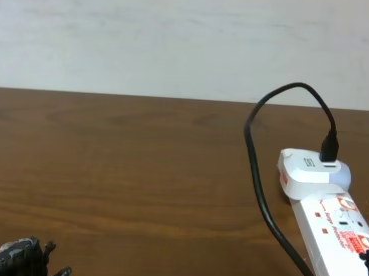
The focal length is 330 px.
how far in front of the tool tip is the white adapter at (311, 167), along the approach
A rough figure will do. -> 9 inches in the pointing direction.
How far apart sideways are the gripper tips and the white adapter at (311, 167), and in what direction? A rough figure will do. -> Around 5 inches right.
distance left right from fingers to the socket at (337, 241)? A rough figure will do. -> Maybe 5 inches right.
